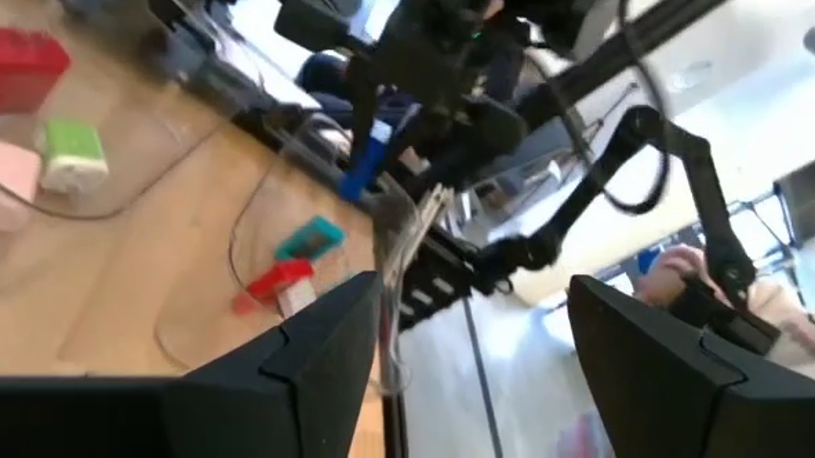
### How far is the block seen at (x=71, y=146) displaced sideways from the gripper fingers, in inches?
10.0 in to the left

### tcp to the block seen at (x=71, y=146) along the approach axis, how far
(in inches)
7.8 in

